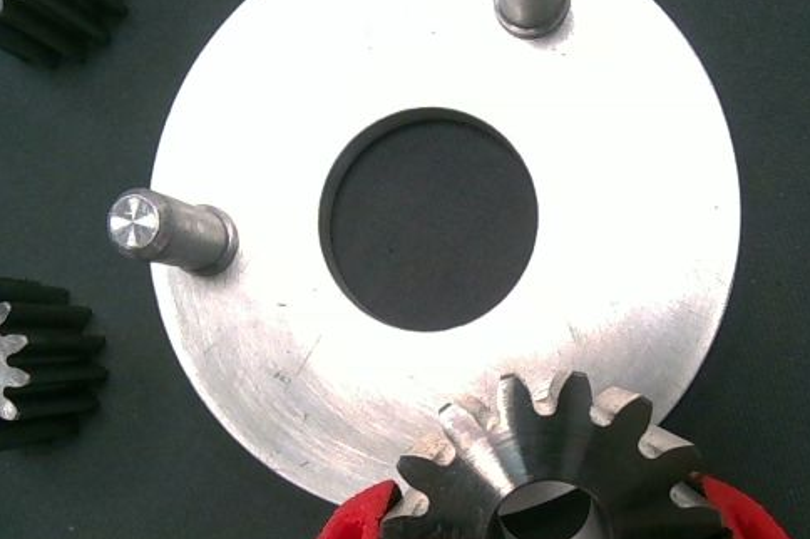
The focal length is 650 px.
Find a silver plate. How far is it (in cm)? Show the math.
Position in the image: (377, 29)
Edge pixels: (155, 268), (723, 121)
Apparent size = sqrt((723 - 155)**2 + (268 - 121)**2) = 587 px
Real size ~ 13.1 cm
Depth = focal length * real size / apparent size = 650 * 13.1 / 587 = 14.5 cm
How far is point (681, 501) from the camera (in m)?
0.08
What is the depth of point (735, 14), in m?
0.14
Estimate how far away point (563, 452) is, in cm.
7.8
